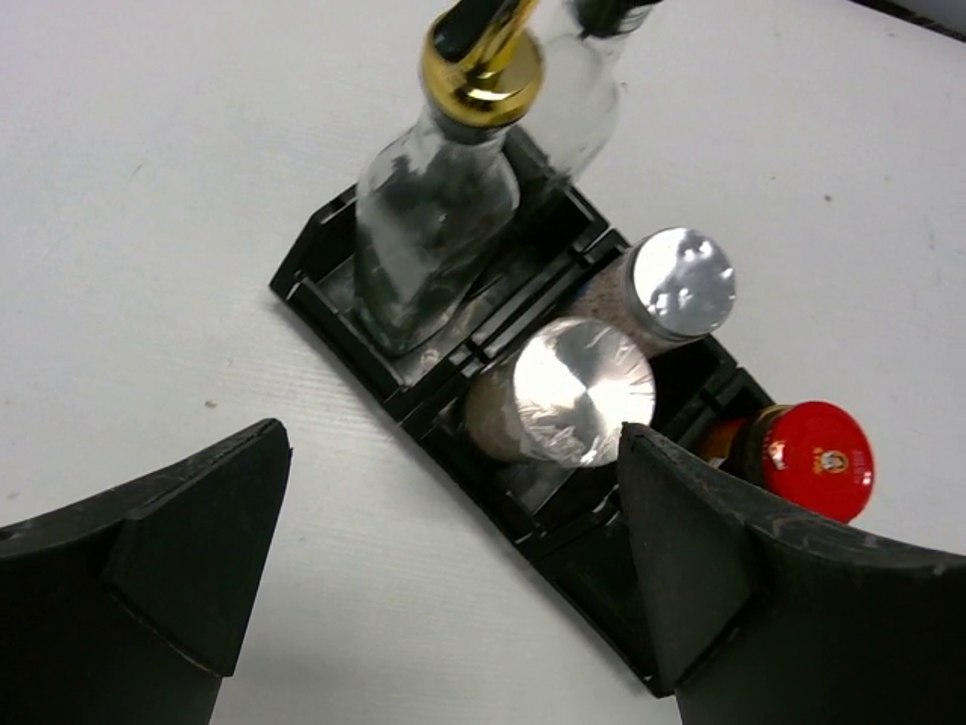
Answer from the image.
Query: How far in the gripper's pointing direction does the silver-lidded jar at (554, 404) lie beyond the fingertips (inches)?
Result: Along the tool axis, the silver-lidded jar at (554, 404) sits beyond the tool tip by 2.8 in.
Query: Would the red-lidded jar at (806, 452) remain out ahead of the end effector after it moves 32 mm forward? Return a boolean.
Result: true
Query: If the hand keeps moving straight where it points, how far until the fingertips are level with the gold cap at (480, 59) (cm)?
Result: Moving straight along its axis, the tool tip reaches the level of the gold cap at (480, 59) after 7.7 cm.
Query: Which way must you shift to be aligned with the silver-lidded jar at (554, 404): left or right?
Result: Relative to my fingers, the silver-lidded jar at (554, 404) is on my right.
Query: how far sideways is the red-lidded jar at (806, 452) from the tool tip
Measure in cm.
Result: The arm's lateral step to align the jaws with the red-lidded jar at (806, 452) is 17.8 cm to the right.
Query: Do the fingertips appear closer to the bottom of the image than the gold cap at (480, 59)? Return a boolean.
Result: True.
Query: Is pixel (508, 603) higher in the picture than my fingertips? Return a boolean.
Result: False.
